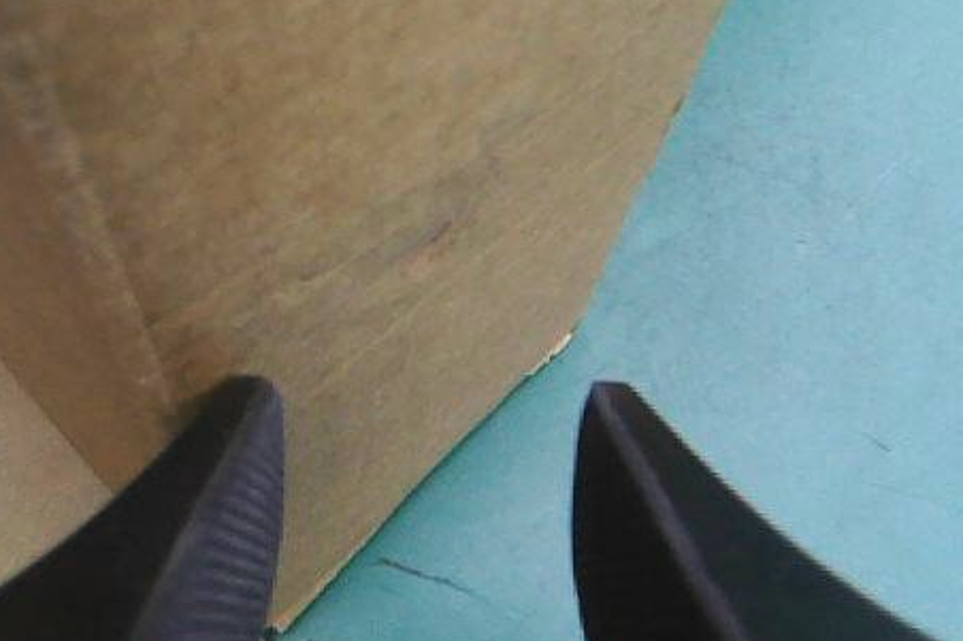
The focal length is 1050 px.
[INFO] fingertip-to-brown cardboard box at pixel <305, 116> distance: 0.05 m
